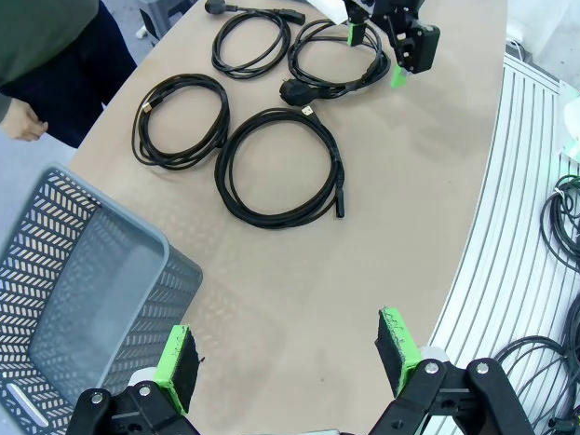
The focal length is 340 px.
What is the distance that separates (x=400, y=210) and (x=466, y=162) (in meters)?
0.127

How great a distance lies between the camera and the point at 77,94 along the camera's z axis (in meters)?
0.698

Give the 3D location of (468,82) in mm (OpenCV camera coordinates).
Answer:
(290, -219, 463)

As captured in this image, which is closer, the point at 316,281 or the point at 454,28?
the point at 316,281

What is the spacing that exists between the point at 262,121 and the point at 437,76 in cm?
28.8

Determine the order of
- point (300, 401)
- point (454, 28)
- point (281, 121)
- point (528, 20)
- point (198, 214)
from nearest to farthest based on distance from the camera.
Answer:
point (300, 401), point (198, 214), point (281, 121), point (454, 28), point (528, 20)

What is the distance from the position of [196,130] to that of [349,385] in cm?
39.7

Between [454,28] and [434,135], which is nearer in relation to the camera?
[434,135]

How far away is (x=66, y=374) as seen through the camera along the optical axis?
0.369 meters

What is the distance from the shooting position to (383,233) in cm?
40.4

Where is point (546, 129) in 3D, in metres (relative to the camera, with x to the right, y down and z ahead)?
(0.574, -0.197, 0.582)

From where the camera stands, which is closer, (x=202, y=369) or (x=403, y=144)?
(x=202, y=369)

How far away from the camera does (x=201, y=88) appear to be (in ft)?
1.614

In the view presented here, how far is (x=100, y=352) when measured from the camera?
0.378 m

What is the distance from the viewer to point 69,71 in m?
0.629

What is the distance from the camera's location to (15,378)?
31.0 centimetres

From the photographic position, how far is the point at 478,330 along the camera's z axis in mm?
489

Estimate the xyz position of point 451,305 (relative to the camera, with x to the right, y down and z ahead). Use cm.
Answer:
(27.1, 14.7, 50.6)

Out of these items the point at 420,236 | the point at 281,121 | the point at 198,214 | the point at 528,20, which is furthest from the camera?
the point at 528,20

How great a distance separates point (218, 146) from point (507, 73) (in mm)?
688

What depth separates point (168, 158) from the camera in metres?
0.442

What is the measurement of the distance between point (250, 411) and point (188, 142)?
14.49 inches

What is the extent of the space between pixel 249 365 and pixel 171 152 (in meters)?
0.310
